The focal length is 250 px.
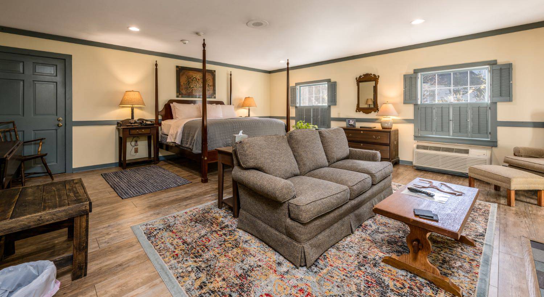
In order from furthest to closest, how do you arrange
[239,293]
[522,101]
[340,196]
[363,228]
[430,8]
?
[522,101] > [430,8] > [363,228] > [340,196] > [239,293]

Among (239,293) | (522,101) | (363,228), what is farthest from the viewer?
(522,101)

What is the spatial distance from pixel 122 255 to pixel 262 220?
1133mm

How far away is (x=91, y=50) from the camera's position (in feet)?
15.0

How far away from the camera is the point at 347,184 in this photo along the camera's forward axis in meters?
2.23

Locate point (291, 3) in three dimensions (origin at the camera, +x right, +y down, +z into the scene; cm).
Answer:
(24, -178, 303)

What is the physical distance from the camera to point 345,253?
1.95 meters

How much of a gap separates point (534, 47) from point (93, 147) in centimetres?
764

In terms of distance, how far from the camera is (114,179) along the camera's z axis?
159 inches

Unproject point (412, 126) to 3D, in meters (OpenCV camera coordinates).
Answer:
(2.85, -0.45, 5.02)

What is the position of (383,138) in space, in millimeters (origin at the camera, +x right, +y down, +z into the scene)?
(2247, -200, 4957)

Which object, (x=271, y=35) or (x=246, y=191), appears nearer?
(x=246, y=191)

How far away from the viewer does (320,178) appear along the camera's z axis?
8.13ft

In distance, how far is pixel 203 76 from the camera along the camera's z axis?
3834mm

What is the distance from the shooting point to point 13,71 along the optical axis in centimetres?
395

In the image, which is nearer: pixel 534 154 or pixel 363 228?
pixel 363 228

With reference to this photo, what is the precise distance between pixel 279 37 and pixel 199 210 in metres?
3.23

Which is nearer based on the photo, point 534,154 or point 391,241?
point 391,241

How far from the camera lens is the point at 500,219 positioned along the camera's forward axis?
8.34ft

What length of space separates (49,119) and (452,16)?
658 cm

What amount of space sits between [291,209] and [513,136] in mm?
4379

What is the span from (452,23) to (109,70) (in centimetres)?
598

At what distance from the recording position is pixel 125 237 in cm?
223
